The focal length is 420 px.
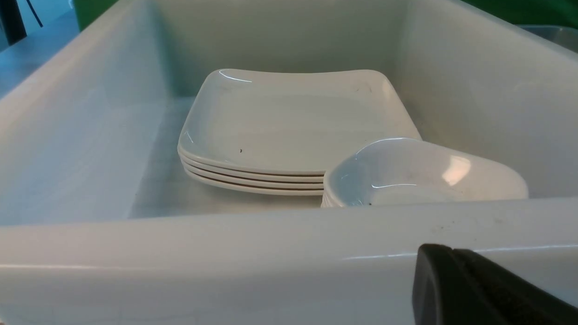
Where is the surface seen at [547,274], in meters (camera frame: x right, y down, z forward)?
(0.087, 0.037, 0.140)

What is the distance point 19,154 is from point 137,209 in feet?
0.484

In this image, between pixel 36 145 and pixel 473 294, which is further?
pixel 36 145

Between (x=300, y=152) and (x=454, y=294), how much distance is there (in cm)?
33.1

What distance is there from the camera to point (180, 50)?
0.577m

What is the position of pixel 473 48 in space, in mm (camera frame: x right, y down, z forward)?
(178, -110, 408)

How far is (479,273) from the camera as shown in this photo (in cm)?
9.8

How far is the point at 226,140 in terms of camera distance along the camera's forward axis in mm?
435

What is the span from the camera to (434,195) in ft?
0.962

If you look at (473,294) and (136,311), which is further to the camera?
(136,311)

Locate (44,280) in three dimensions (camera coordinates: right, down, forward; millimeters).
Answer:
(-77, 37, 132)

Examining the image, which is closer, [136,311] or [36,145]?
[136,311]

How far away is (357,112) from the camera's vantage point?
48.4 cm

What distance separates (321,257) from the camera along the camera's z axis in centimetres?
13.3

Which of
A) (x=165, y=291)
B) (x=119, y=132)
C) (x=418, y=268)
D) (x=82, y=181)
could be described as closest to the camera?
(x=418, y=268)

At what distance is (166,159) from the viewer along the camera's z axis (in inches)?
17.99

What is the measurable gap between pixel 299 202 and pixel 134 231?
24.2 cm

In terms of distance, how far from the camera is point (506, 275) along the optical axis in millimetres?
99

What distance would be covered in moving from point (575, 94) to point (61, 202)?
34.9cm

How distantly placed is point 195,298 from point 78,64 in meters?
0.265

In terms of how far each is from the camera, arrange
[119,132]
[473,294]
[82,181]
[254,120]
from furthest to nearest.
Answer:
1. [254,120]
2. [119,132]
3. [82,181]
4. [473,294]

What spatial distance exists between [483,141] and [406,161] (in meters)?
0.119

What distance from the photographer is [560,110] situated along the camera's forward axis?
0.292 meters
